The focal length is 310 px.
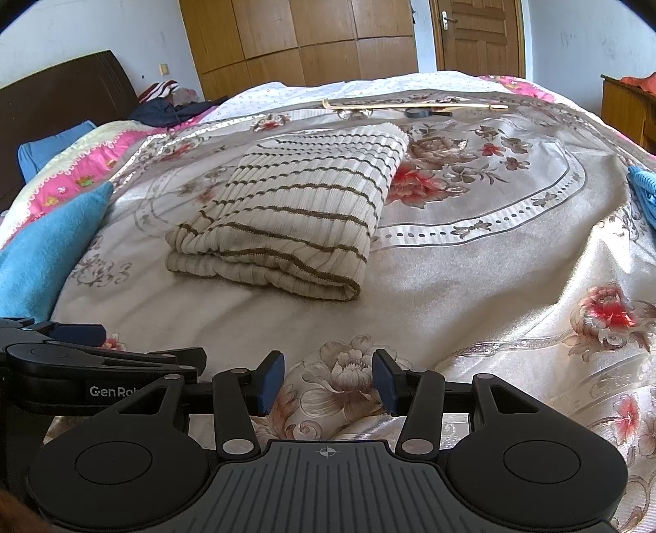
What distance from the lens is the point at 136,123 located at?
912 mm

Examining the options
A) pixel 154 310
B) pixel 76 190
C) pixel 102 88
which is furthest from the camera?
pixel 102 88

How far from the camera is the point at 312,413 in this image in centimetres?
15.7

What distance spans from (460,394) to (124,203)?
571 mm

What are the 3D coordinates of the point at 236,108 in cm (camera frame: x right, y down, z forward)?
(-34.2, -64.1, 95.0)

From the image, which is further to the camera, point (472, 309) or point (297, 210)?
point (297, 210)

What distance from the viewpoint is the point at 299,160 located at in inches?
11.58

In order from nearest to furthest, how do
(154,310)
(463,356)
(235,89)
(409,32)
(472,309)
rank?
(463,356), (472,309), (154,310), (409,32), (235,89)

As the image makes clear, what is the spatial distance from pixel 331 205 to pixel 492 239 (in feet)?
0.477

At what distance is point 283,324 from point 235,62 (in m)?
2.400

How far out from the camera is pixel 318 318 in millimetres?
211

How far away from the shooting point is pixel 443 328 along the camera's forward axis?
0.618 feet

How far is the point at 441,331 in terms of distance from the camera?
0.187 metres

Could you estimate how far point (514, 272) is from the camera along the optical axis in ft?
0.698

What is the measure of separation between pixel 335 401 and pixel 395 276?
0.110 meters

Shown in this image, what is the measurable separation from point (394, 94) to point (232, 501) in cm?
93.6

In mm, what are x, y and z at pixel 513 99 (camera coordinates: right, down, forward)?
(496, -496, 606)

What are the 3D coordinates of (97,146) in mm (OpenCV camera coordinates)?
(-751, -444, 703)

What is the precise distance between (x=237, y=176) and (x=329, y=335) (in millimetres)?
200

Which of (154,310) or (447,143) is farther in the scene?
(447,143)

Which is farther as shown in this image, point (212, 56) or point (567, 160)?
point (212, 56)

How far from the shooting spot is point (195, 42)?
163.2 cm

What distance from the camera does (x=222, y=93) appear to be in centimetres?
195.9
